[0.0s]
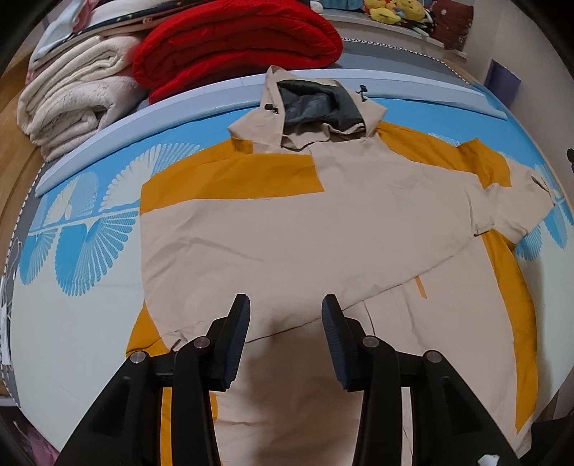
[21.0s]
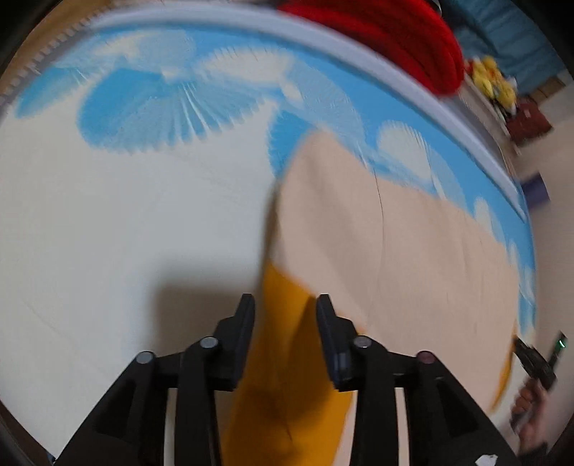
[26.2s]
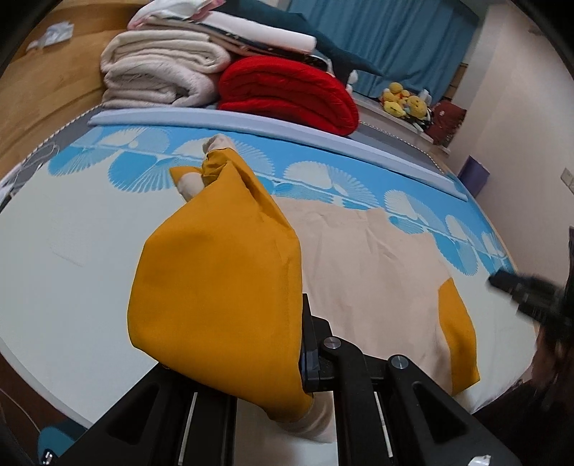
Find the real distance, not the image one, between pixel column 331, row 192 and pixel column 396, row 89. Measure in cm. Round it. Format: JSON {"result_cm": 136}
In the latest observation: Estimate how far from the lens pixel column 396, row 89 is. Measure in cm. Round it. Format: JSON {"result_cm": 115}
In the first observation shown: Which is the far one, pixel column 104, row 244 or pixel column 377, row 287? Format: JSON {"result": "pixel column 104, row 244"}
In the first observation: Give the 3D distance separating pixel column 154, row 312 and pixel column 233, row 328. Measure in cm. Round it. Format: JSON {"result_cm": 18}
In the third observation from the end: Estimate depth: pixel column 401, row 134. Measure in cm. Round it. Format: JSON {"result_cm": 33}
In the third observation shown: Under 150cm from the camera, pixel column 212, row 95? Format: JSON {"result": true}
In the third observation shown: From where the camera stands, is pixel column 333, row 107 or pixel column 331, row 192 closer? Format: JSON {"result": "pixel column 331, row 192"}
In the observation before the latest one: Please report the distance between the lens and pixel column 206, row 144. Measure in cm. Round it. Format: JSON {"result_cm": 18}
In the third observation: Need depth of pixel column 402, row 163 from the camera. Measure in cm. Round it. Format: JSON {"result_cm": 82}
